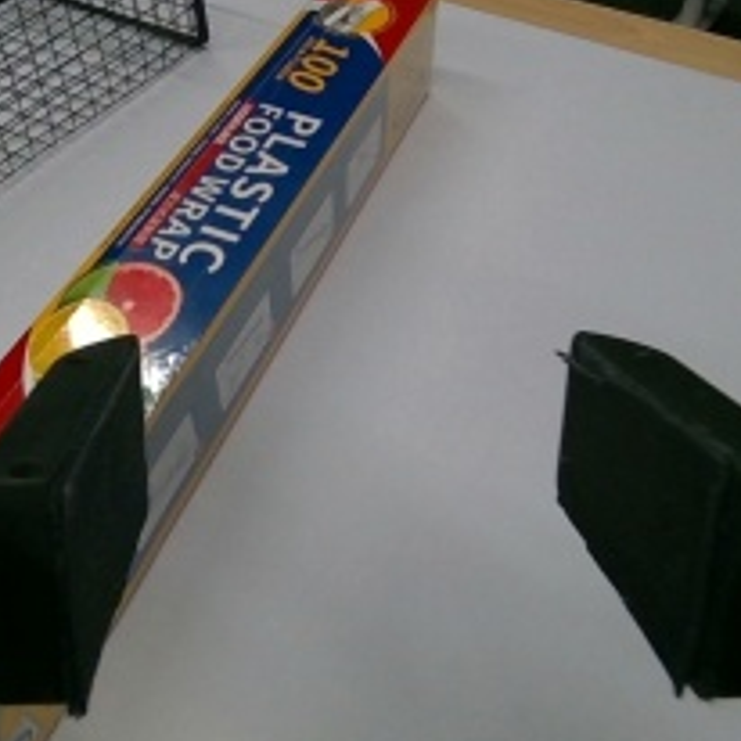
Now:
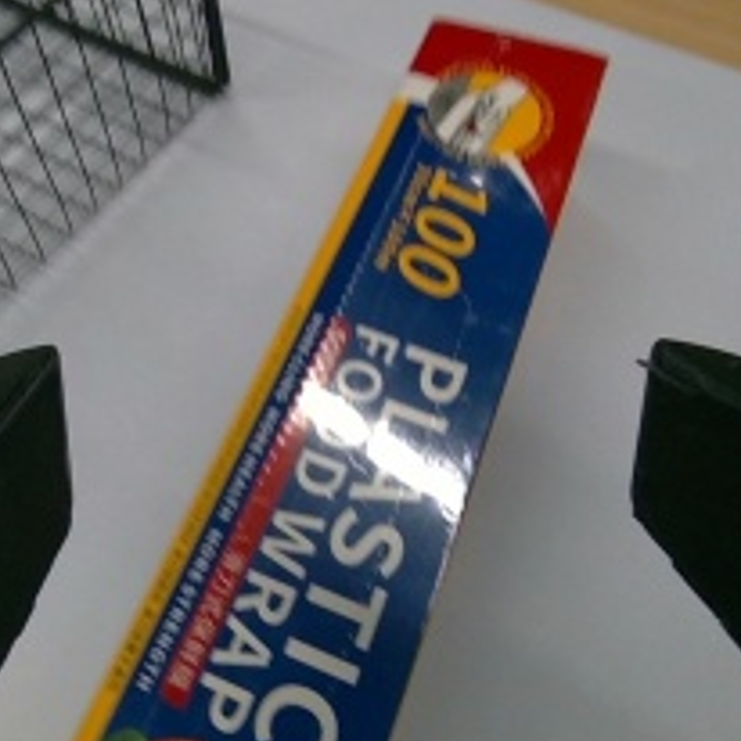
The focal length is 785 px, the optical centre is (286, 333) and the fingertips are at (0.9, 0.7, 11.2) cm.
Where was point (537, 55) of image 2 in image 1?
out of view
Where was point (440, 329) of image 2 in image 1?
[309, 104]
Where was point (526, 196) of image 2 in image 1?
[373, 51]
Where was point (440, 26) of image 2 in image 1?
out of view
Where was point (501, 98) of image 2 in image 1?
[366, 7]
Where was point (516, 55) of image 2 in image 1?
out of view
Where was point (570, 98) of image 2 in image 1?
[408, 7]
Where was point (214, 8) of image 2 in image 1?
out of view
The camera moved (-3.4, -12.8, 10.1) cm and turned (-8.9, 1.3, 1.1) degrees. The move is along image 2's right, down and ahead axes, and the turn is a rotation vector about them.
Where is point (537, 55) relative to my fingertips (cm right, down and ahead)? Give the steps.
Same point in image 1: out of view, so can't triangulate
Depth by eye ≈ 21.8 cm
Right of the camera = (x − centre x) × depth / focal length = (537 − 286) × 21.8 / 785 = 7.0 cm
Down from the camera = (y − centre y) × depth / focal length = (55 − 333) × 21.8 / 785 = -7.7 cm
From the fingertips = (right, down, depth) − fingertips = (7.0, -7.7, 21.8) − (0.9, 0.7, 11.2) = (6.1, -8.4, 10.6) cm
Between the fingers? no
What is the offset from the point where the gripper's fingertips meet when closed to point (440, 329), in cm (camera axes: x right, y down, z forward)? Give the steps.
Same point in image 1: (309, 104)
Lens distortion: small
Corrected for the turn = (309, 104) rotated by (8.9, -1.3, -1.1) degrees = (286, -36)
Disparity in y = -36 − 329 = -365 px
Pixels from centre = -36 − 333 = -369 px
Depth = (focal length × move down − pixels from centre × move ahead) / disparity = (785 × (-12.8) − (-369) × 10.1) / (-365) = (-10048 − (-3726.9)) / (-365) = -6321.1 / (-365) = 17.3 cm
Right of the camera = (x − centre x) × depth / focal length = (440 − 286) × 17.3 / 785 = 3.4 cm
Down from the camera = (y − centre y) × depth / focal length = (329 − 333) × 17.3 / 785 = -0.1 cm
From the fingertips = (right, down, depth) − fingertips = (3.4, -0.1, 17.3) − (0.9, 0.7, 11.2) = (2.5, -0.8, 6.1) cm
Between the fingers? no
